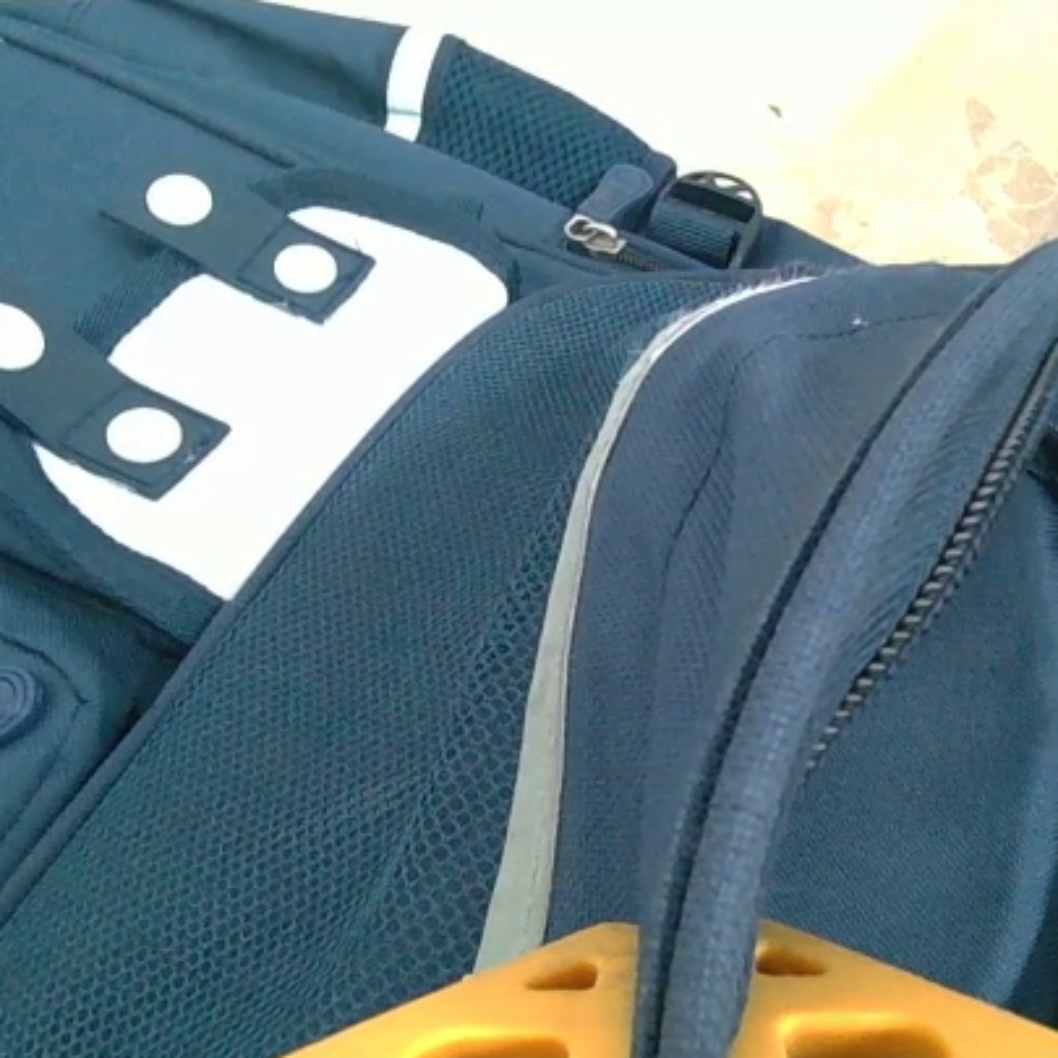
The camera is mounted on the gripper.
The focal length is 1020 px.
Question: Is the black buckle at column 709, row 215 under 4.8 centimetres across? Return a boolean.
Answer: True

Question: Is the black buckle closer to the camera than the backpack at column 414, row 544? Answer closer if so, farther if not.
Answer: farther

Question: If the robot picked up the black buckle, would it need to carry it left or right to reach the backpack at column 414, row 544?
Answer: left

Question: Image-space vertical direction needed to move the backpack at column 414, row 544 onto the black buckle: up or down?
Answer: up

